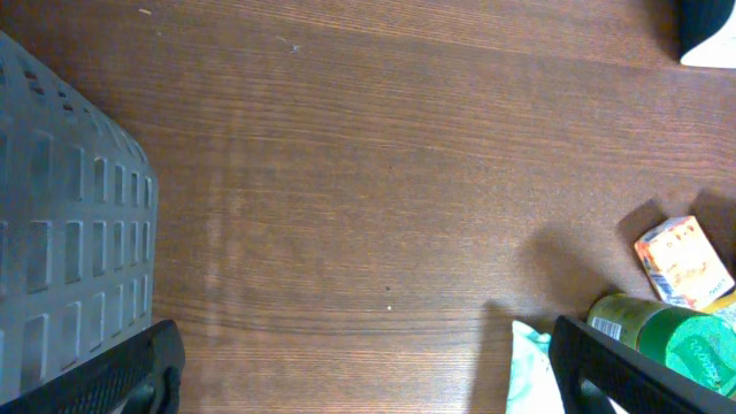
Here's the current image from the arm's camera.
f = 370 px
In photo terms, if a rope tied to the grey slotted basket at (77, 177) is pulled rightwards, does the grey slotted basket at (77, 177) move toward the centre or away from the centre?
Toward the centre.
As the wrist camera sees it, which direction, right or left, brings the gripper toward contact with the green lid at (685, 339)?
Right.
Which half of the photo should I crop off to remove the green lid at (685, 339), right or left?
Right.
